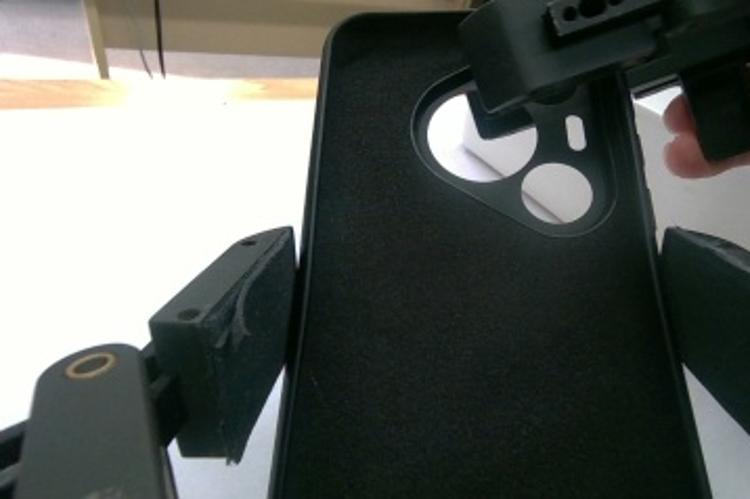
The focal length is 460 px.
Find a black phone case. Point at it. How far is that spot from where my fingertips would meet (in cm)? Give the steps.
Where the fingertips would meet: at (470, 255), depth ≈ 11.2 cm
Black phone case: at (482, 380), depth ≈ 8.3 cm
Ahead = object depth − fingertip depth = 8.3 − 11.2 = -2.9 cm
Right of the fingertips ≈ 0.0 cm
Down from the fingertips ≈ 2.2 cm
Distance = √(ahead² + right² + down²) = √((-2.9)² + 0.0² + 2.2²) = 3.6 cm
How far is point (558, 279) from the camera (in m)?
0.092
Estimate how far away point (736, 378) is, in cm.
7.3
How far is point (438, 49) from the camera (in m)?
0.120
